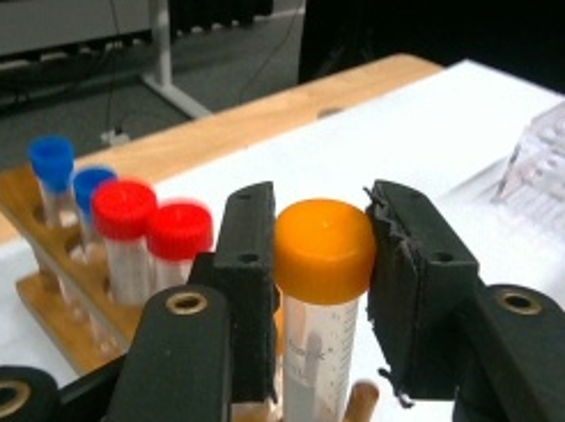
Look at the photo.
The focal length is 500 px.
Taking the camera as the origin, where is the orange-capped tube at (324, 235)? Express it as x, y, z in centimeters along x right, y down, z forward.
(0.9, 0.5, 9.1)
